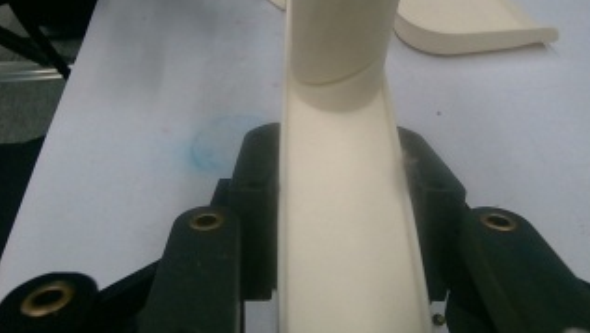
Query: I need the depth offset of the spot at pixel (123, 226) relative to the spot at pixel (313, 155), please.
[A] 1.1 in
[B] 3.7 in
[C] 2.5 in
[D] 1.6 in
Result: B
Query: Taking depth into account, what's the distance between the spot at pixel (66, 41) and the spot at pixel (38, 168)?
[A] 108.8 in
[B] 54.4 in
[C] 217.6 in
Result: B
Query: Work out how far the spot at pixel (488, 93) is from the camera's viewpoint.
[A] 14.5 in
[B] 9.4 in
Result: B
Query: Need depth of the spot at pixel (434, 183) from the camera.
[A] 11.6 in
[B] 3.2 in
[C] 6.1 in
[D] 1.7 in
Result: B
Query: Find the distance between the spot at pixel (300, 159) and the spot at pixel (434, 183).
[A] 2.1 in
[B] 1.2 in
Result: B
